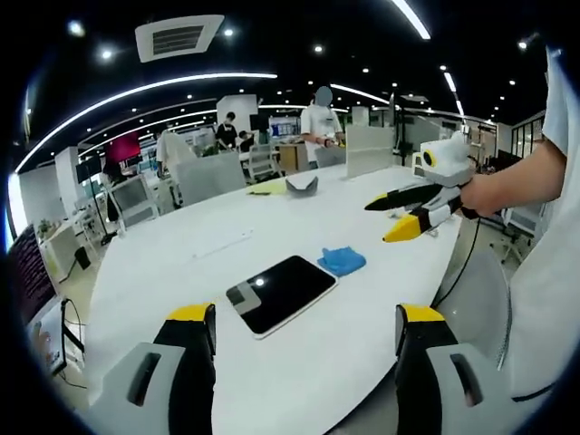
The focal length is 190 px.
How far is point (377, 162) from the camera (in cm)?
146.7
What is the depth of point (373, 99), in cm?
481.0
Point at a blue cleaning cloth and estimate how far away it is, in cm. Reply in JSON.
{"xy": [341, 262], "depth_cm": 49.2}
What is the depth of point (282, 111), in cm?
543.6
